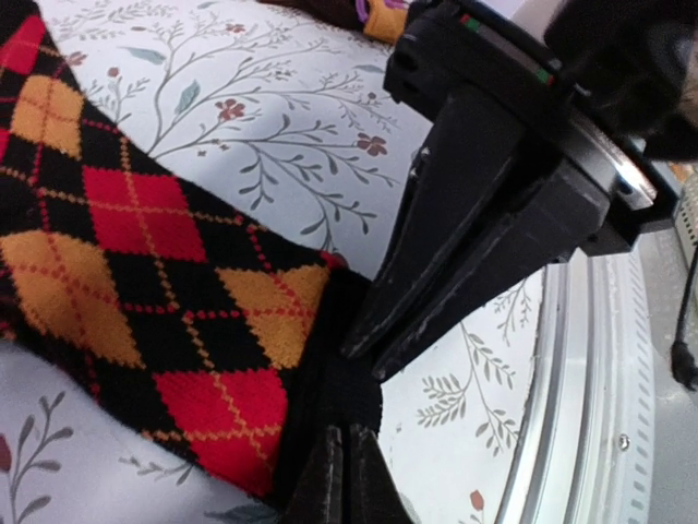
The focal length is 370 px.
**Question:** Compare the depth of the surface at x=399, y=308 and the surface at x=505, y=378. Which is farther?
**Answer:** surface at x=505, y=378

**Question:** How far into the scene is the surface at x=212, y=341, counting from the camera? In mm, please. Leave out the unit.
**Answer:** 97

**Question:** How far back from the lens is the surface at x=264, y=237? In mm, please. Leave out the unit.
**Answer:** 123

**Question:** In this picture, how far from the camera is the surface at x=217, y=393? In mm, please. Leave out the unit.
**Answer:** 91

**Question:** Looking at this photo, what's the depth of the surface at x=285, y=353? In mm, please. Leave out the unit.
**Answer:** 105

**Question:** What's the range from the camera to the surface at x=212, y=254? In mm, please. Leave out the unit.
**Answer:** 112

